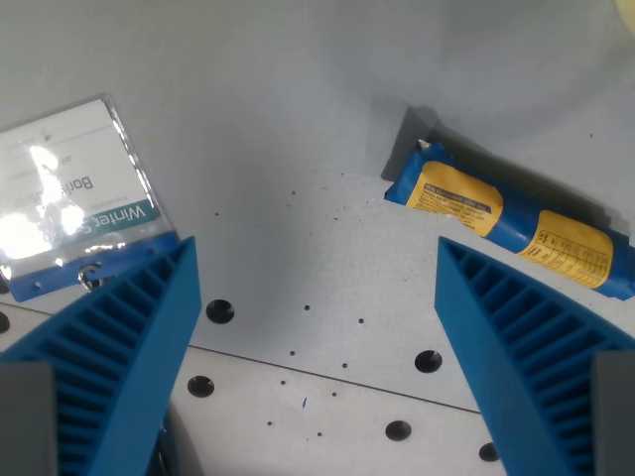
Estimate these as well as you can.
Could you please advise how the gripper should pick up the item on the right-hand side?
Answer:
Close the fingers gently across its narrow width so that the wrapper and its contents aren't crushed.
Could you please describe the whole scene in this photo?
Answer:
Two blue gripper fingers reach in from the lower left and lower right over a grey surface dotted with dark holes and specks. A shiny clear badge holder with a white card lies on the left, and a blue and yellow wrapped item lies on the right. Parts of other objects are cut off at the top right corner and the bottom left.
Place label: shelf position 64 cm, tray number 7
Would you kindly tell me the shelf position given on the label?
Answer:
64 cm
Check: pixel column 538, row 91 nearer than 0.7 m to camera?
Answer:
yes
Estimate the distance from the camera to the crinkled blue-and-yellow wrapped bar seen at column 511, row 223.
Answer:
0.322 m
